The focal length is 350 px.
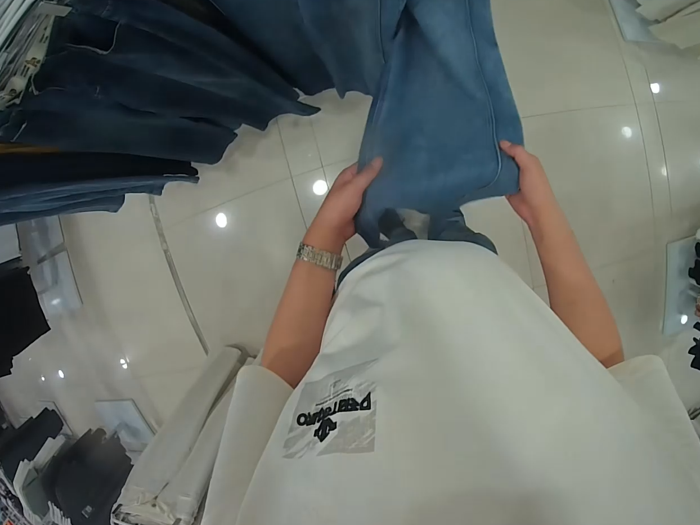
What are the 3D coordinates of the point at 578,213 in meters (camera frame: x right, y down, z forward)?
(1.041, -0.232, 1.323)

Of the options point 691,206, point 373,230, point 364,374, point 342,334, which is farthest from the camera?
point 691,206

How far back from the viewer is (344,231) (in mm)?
499

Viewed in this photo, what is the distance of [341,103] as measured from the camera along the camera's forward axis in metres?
1.375

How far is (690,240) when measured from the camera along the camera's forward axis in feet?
3.371

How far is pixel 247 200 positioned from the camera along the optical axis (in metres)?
1.524

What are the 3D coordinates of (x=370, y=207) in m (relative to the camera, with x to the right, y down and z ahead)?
(0.028, -0.079, 0.490)

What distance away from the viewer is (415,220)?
1446 millimetres

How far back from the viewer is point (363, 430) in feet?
0.742

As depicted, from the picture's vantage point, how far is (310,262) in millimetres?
476

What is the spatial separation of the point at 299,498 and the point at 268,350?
0.255 metres

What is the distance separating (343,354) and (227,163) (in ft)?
4.475

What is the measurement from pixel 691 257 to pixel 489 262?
5.375 feet

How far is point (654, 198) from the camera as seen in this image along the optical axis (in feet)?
3.999

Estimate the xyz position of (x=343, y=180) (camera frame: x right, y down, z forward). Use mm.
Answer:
(-11, -118, 490)

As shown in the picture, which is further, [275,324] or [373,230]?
[373,230]

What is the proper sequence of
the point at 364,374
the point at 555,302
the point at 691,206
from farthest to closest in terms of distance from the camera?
1. the point at 691,206
2. the point at 555,302
3. the point at 364,374

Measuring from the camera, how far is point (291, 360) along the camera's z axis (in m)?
0.432

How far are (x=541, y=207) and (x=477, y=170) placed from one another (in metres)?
0.107

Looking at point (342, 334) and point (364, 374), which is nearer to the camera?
point (364, 374)

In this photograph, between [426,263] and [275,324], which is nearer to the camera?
[426,263]

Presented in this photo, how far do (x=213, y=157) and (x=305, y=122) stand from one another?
0.435 metres

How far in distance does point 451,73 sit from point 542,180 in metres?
0.223
